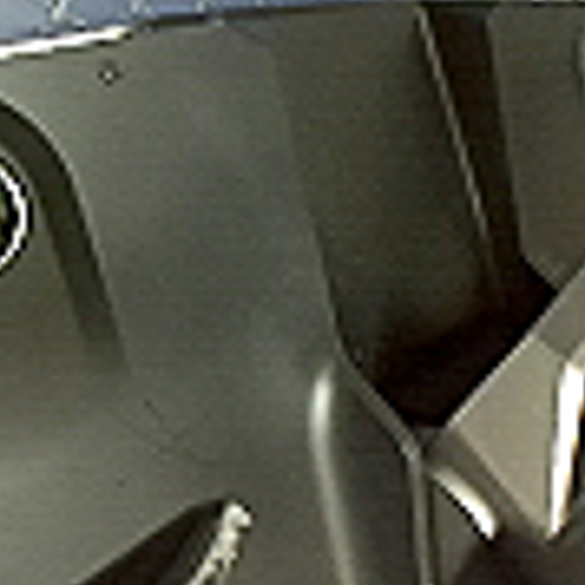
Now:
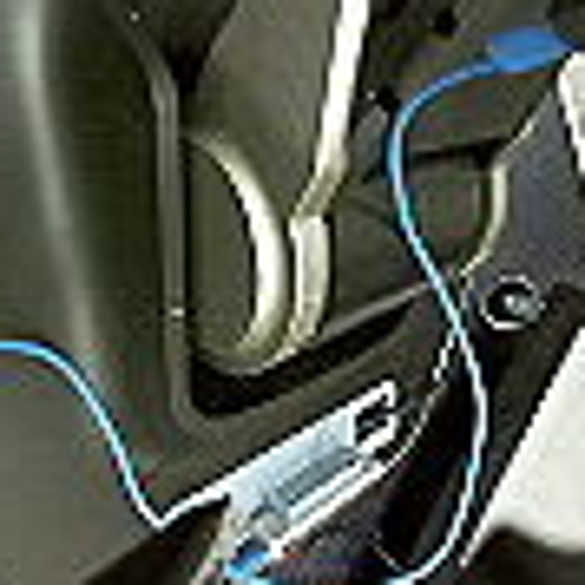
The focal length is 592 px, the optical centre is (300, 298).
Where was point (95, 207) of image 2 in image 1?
[362, 524]
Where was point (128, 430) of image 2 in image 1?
out of view
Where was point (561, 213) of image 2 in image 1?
out of view
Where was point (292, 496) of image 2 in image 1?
out of view
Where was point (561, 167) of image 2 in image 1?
out of view
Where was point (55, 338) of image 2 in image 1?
out of view
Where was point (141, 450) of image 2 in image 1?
out of view
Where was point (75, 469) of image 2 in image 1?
out of view
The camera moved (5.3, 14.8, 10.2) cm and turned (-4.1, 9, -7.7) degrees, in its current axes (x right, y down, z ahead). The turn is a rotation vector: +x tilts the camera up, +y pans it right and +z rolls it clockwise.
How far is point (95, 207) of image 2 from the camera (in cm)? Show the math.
Match in image 1: (362, 524)
Lens distortion: small
With the camera's turn undone = (362, 524) rotated by (4.1, -9, 7.7) degrees = (241, 477)
Parallax in y = 477 − 207 = 270 px
Pixels from centre = 477 − 298 = 179 px
Depth = (focal length × move down − pixels from centre × move ahead) ÷ parallax = (592 × 14.8 − 179 × 10.2) ÷ 270 = (8761.6 − 1825.8) ÷ 270 = 6935.8 ÷ 270 = 25.7 cm
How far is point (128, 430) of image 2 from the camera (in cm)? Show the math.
Match in image 1: out of view, so can't triangulate
Depth ≈ 29.6 cm
